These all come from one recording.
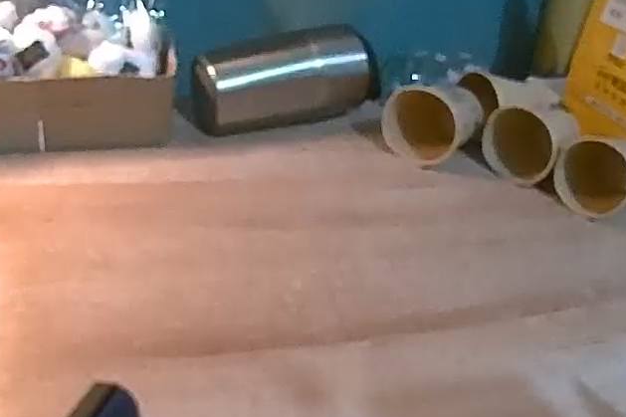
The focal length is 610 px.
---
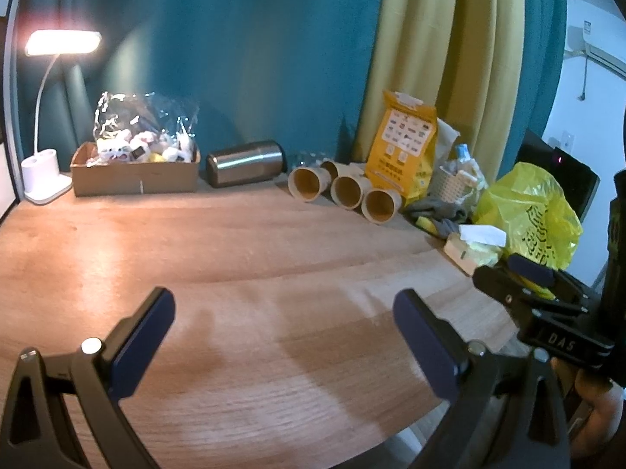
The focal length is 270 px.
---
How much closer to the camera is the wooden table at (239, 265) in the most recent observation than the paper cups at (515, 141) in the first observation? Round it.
20 cm

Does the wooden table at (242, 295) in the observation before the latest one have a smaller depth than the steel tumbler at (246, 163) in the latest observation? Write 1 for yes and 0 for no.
1

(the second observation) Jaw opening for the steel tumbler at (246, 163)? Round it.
8 cm

